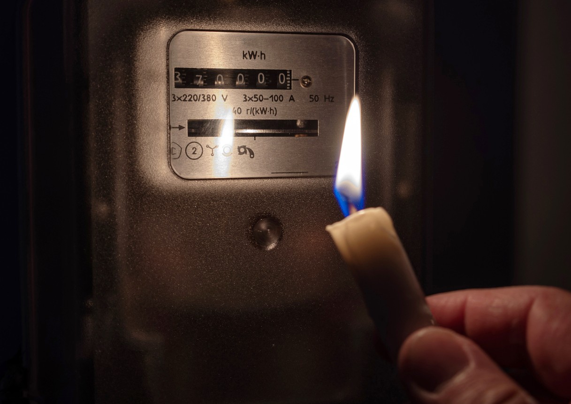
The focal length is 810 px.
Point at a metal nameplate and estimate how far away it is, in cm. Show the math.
Pixel: (257, 102)
Edges: (170, 111), (353, 94)
Apparent size = √((353 − 170)² + (111 − 94)²) = 184 px
Physical size ≈ 6.8 cm
Distance from the camera = focal length × physical size ÷ apparent size = 810 × 6.8 ÷ 184 = 29.9 cm
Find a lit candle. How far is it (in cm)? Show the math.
Pixel: (376, 250)
Edges: (355, 97), (396, 355)
Apparent size = √((396 − 355)² + (355 − 97)²) = 261 px
Physical size ≈ 6.9 cm
Distance from the camera = focal length × physical size ÷ apparent size = 810 × 6.9 ÷ 261 = 21.4 cm
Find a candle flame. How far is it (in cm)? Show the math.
Pixel: (350, 163)
Edges: (346, 215), (355, 96)
Apparent size = √((355 − 346)² + (215 − 96)²) = 119 px
Physical size ≈ 3.5 cm
Distance from the camera = focal length × physical size ÷ apparent size = 810 × 3.5 ÷ 119 = 23.8 cm
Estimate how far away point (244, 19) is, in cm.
29.5
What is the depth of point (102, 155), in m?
0.289
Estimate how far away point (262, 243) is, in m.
0.301
